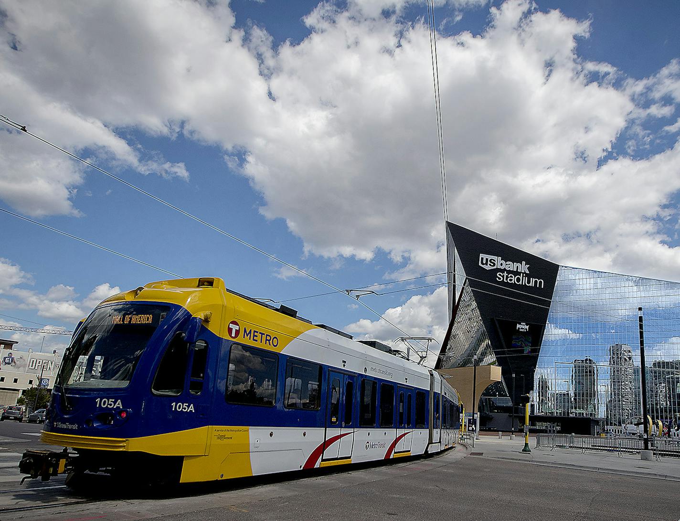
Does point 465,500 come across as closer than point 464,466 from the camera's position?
Yes

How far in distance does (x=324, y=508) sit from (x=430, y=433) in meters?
13.4

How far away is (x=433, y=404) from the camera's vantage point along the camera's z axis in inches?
839

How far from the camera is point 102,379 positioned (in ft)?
26.6

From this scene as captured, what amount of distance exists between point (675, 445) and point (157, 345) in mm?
41483

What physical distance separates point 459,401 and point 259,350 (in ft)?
76.5

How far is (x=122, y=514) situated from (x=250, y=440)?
3051mm

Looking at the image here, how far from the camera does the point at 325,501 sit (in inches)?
358

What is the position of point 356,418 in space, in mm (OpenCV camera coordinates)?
(431, 4019, 14031)

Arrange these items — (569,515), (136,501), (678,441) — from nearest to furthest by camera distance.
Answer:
(136,501)
(569,515)
(678,441)

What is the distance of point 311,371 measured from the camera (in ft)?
39.0

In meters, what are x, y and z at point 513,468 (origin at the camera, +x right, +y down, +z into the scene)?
(6.10, 7.32, 19.41)

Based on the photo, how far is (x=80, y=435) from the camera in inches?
307

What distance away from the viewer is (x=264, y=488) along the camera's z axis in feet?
33.0

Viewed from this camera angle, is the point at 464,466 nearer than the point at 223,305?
No

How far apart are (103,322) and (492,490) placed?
356 inches

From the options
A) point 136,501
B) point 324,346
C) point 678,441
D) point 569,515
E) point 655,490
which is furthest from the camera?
point 678,441

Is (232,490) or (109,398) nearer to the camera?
(109,398)

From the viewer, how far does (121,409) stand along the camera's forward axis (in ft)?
25.4

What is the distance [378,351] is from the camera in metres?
16.0

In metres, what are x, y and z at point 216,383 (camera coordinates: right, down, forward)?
(-2.00, 1.98, 8.91)

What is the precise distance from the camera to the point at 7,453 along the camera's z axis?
45.6 feet

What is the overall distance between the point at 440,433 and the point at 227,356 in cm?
1611
